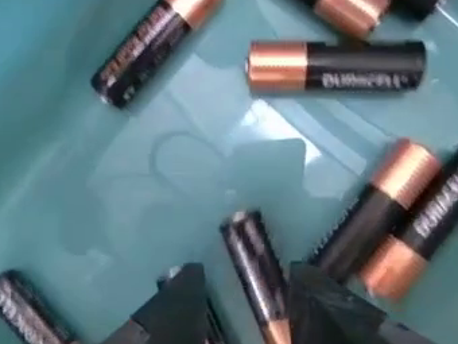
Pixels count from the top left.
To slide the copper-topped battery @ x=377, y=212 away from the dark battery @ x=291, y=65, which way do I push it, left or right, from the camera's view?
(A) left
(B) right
B

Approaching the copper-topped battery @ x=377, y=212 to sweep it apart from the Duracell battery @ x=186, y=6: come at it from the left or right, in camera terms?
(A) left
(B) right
A

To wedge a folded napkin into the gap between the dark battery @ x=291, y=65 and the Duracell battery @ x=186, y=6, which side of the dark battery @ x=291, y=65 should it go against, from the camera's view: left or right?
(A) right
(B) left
B

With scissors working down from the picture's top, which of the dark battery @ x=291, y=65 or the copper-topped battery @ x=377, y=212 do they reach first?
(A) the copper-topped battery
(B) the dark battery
B

